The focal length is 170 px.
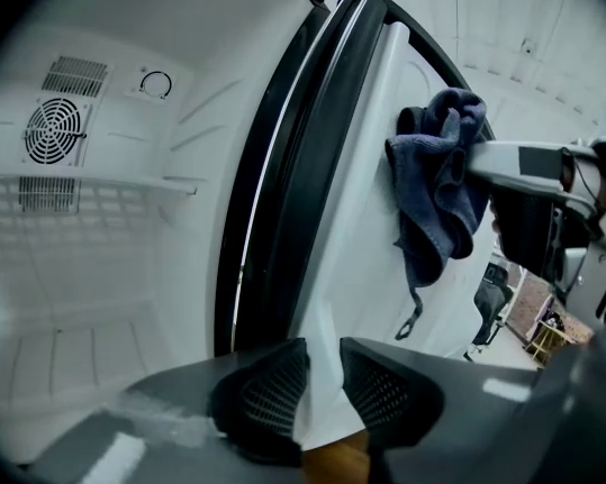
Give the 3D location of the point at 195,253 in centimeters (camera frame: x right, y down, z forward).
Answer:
(-8.4, 0.8, 12.2)

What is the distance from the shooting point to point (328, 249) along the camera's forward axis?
97mm

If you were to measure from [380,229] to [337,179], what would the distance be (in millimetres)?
56

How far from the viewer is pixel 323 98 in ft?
0.24

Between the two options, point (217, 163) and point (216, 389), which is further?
point (217, 163)

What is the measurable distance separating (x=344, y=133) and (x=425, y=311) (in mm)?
240

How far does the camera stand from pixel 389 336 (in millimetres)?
175

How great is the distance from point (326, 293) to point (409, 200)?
3.35 inches

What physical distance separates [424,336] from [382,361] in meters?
0.25

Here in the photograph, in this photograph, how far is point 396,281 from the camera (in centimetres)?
14.8

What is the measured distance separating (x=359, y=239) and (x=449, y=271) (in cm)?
18.4

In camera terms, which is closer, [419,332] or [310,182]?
[310,182]

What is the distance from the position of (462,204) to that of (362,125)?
0.09 metres

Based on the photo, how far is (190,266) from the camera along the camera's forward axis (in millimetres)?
128

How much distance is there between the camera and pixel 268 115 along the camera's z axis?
0.10 metres

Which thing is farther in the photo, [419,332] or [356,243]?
[419,332]

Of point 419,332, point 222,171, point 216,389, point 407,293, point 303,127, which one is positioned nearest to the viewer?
point 216,389

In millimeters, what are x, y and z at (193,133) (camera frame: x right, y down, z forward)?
(-107, -106, 138)

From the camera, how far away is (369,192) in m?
0.11

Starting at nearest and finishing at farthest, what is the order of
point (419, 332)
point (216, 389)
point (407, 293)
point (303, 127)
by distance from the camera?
point (216, 389)
point (303, 127)
point (407, 293)
point (419, 332)

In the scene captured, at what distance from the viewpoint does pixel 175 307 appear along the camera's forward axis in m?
0.16

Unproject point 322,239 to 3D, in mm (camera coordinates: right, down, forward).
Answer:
(11, -1, 100)

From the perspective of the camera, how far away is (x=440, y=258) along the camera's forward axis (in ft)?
0.33
